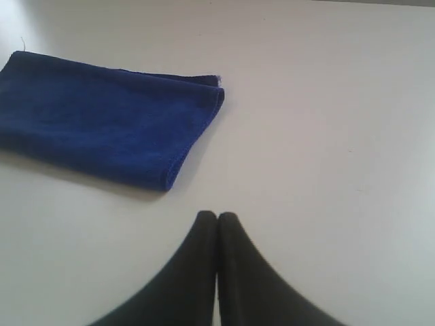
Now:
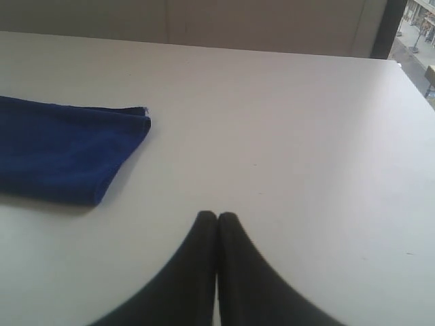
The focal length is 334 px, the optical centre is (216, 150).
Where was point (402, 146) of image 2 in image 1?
out of view
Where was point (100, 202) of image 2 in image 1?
[171, 186]
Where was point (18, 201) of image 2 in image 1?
[87, 180]
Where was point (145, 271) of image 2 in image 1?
hidden
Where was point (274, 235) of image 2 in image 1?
[379, 248]
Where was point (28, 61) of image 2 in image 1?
[97, 21]
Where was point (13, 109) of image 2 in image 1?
[83, 75]
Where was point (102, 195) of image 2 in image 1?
[173, 180]
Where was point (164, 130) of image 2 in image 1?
[239, 103]
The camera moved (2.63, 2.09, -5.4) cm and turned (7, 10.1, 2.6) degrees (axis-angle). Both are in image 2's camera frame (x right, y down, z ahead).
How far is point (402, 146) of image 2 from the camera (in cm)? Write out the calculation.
Match in image 1: out of view, so can't triangulate
Depth ≈ 44.0 cm
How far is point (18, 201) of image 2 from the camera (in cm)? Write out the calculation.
Match in image 1: (87, 180)
Lens distortion: small
With the camera's turn undone = (87, 180) rotated by (-7, -10.1, -2.6) degrees = (13, 235)
Shift in y = 235 − 201 = 34 px
Pixels from centre = 235 − 150 = 85 px
Depth = (focal length × move down − pixels from centre × move ahead) ÷ shift = (334 × 2.09 − 85 × (-5.4)) ÷ 34 = (698.06 − (-459)) ÷ 34 = 1157.06 ÷ 34 = 34.0 cm
